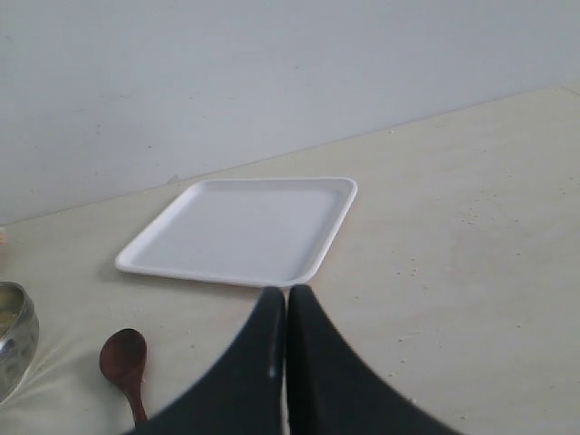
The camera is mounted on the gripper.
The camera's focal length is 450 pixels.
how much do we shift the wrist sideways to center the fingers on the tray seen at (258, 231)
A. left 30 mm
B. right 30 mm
A. left 30 mm
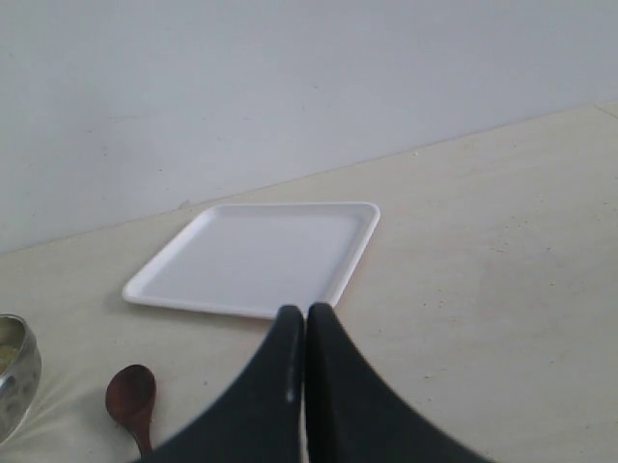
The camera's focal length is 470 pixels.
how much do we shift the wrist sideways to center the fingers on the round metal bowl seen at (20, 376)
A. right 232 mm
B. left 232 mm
B. left 232 mm
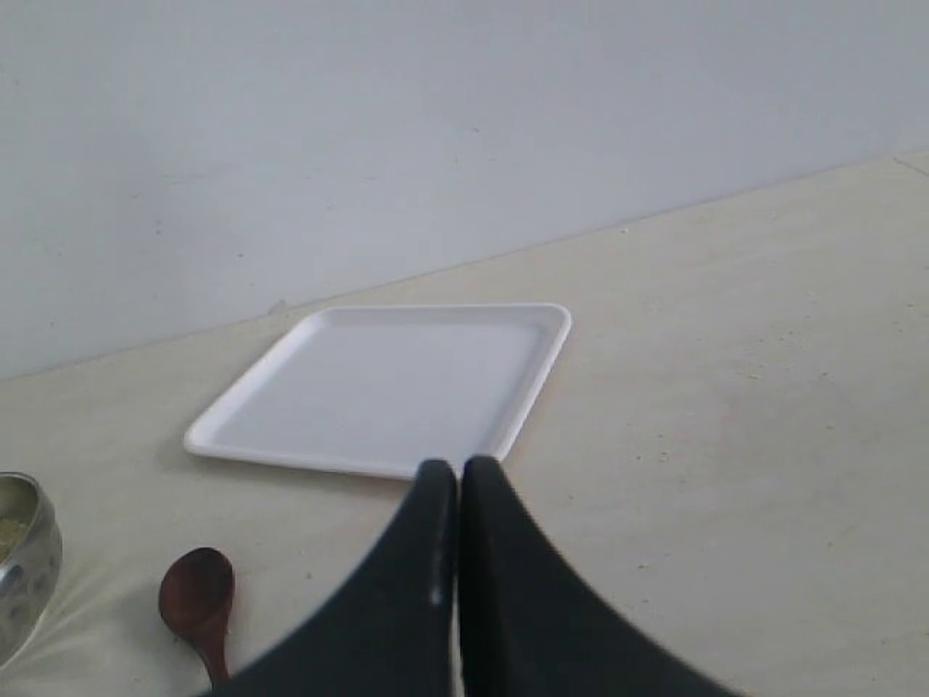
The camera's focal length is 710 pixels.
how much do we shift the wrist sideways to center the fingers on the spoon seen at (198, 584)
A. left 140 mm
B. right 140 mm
A. left 140 mm
